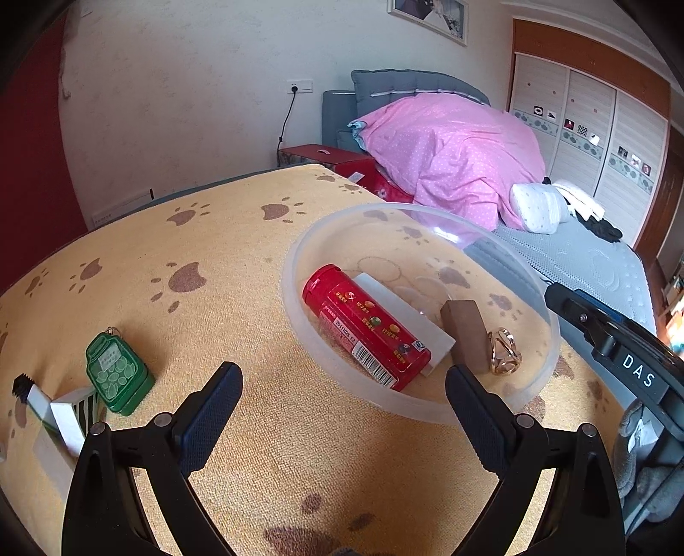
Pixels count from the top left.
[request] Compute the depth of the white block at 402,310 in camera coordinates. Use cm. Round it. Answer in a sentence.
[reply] The white block at 402,310 sits 18 cm from the camera.
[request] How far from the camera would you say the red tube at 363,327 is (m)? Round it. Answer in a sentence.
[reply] The red tube at 363,327 sits 0.15 m from the camera.
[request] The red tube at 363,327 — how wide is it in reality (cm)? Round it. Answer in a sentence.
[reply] The red tube at 363,327 has a width of 3 cm.
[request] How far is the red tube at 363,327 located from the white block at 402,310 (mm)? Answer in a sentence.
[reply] The actual distance between the red tube at 363,327 and the white block at 402,310 is close to 45 mm.
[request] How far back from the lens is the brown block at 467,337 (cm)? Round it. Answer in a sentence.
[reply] The camera sees the brown block at 467,337 at a depth of 17 cm.
